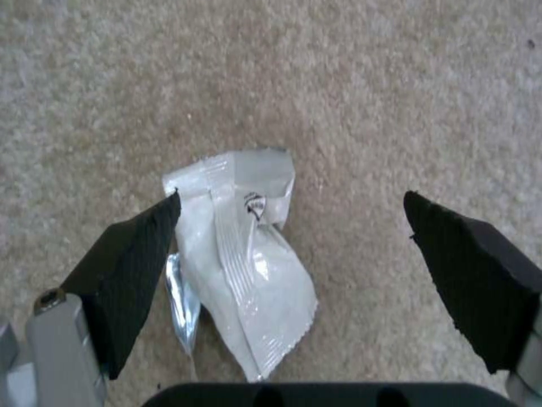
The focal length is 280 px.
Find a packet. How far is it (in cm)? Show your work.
Position in the image: (247, 276)
Opposite edges: (187, 279), (294, 254)
Apparent size = √((294 - 187)² + (279 - 254)²) = 110 px
True size ≈ 5.1 cm
Distance = focal length · true size / apparent size = 280 · 5.1 / 110 = 13.0 cm
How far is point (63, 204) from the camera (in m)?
0.137
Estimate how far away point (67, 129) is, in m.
0.146
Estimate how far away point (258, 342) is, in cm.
12.0
